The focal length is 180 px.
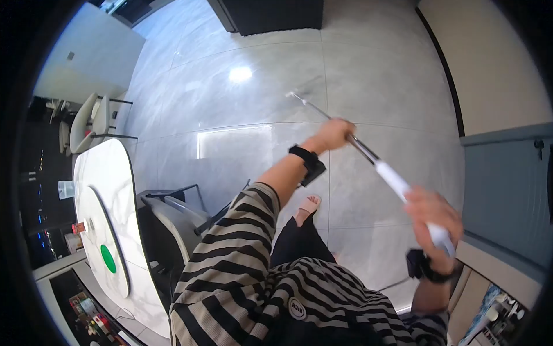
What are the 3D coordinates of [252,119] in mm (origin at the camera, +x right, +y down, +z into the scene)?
(-173, -380, 1228)

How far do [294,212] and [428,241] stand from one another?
105.3 cm

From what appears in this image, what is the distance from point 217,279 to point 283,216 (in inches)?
43.35

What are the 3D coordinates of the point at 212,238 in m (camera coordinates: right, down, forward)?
(-0.087, 0.086, 0.219)

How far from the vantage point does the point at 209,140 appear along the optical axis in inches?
51.00

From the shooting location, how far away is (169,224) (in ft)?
1.842

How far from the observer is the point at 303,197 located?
1.187 m

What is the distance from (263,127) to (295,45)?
0.758m

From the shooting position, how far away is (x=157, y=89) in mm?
1357

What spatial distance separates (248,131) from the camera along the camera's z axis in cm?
123.7

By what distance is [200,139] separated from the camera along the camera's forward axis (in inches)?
51.46

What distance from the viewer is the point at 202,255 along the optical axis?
7.76 inches

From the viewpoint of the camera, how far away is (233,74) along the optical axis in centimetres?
126.3

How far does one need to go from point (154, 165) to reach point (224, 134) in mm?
787

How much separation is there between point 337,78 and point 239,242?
4.283 feet

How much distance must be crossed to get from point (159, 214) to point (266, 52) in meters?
1.354

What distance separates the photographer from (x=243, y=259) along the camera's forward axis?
0.603 ft

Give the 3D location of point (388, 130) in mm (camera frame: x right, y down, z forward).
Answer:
(819, -332, 1106)
